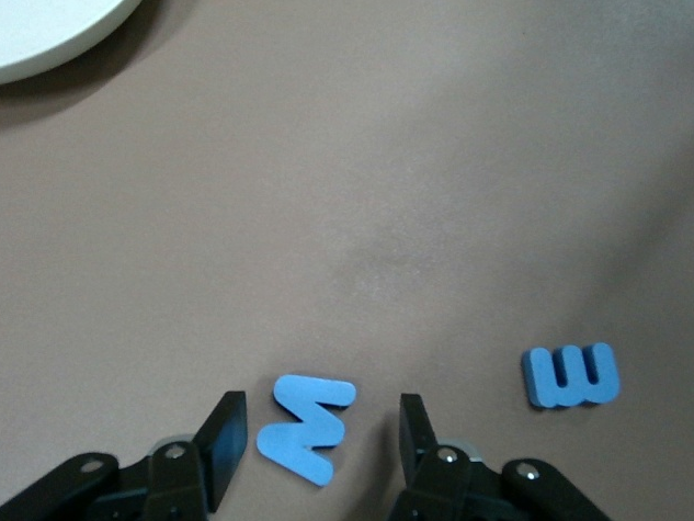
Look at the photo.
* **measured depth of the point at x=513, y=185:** 20.5 cm.
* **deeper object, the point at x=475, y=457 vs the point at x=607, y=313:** The point at x=607, y=313.
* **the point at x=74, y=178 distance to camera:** 19.2 cm.
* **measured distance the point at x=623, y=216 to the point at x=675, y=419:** 9.3 cm.
